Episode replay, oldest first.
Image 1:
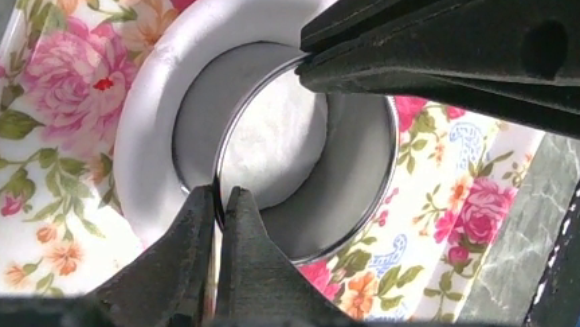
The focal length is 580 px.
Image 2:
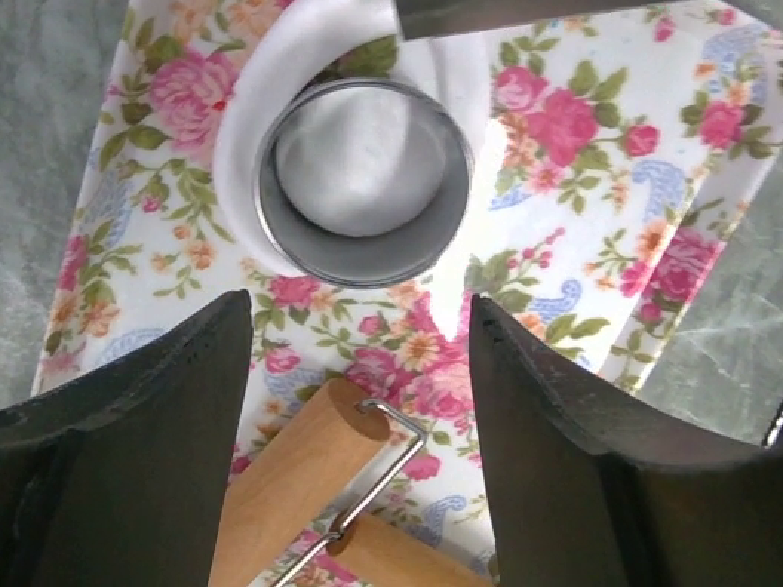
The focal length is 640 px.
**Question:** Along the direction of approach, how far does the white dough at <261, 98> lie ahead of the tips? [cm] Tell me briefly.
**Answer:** Approx. 6.7 centimeters.

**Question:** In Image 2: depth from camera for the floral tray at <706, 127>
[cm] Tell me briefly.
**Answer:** About 23.0 centimeters from the camera.

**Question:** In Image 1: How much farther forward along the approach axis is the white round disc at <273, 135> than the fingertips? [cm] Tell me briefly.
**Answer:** 2.8 centimeters or so.

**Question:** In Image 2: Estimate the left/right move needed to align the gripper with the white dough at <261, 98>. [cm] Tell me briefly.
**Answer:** 3.0 centimeters left, roughly.

